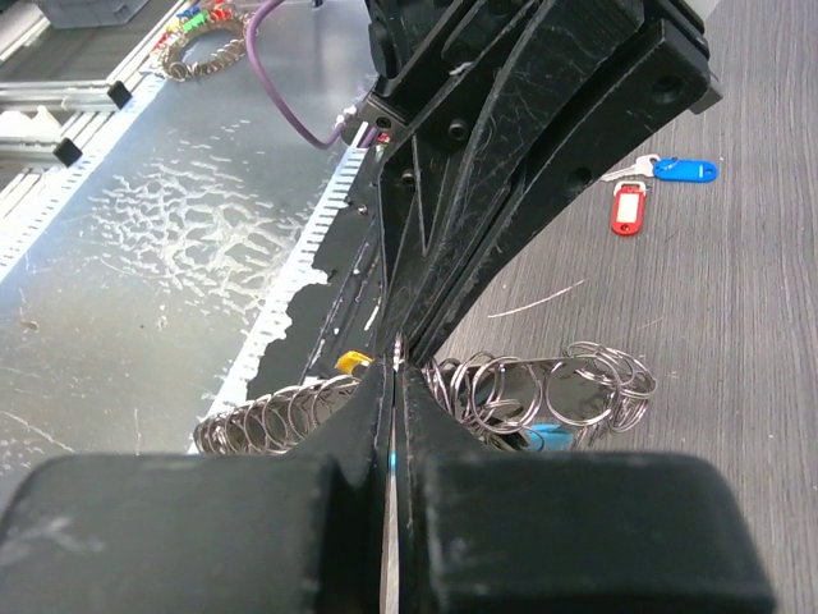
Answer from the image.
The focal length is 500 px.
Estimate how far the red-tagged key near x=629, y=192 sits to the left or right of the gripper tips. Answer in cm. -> About 19.2 centimeters to the right.
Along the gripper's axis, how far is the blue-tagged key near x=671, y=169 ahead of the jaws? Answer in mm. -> Estimated 283 millimeters.
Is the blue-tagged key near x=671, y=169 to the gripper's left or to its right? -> The answer is right.
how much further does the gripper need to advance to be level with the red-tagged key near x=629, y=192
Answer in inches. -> The red-tagged key near x=629, y=192: 10.3 inches.
